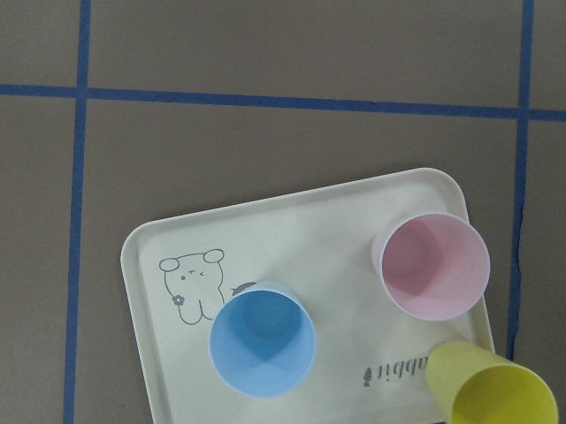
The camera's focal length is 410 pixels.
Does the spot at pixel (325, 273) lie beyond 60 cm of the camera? nope
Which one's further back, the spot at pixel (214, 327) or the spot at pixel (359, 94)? spot at pixel (359, 94)
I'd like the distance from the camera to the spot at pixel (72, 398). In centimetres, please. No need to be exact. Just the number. 38
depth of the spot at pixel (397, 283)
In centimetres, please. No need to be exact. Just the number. 36
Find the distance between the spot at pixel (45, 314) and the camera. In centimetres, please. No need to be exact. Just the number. 38
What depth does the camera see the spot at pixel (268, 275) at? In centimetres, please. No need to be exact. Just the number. 37
